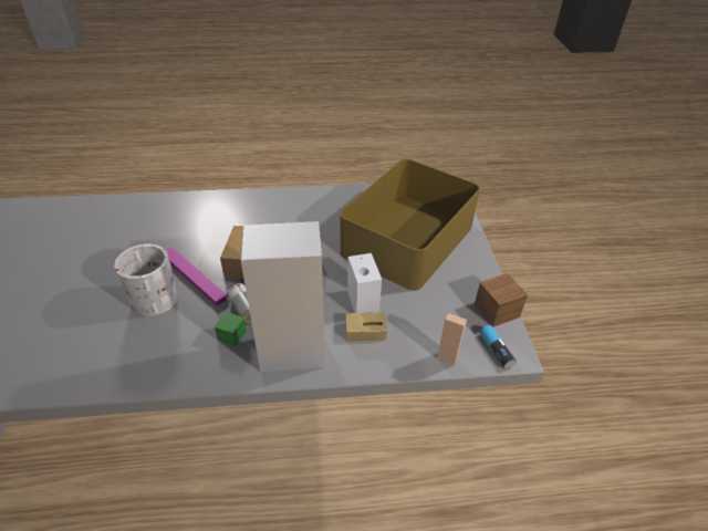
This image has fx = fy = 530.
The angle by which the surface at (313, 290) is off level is 90°.
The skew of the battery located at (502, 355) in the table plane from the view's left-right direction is 70°.
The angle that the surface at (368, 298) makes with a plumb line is 0°.
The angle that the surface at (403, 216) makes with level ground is 0°.
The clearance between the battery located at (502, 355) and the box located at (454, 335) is 5.3 cm.
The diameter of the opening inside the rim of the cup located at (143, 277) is 6.9 cm.
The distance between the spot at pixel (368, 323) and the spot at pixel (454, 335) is 13.8 cm.
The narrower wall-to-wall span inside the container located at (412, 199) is 16.3 cm.
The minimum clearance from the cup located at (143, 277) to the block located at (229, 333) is 10.3 cm.
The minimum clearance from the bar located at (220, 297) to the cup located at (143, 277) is 2.7 cm.
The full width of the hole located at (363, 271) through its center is 1.9 cm.
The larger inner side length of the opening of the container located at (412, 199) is 22.3 cm.
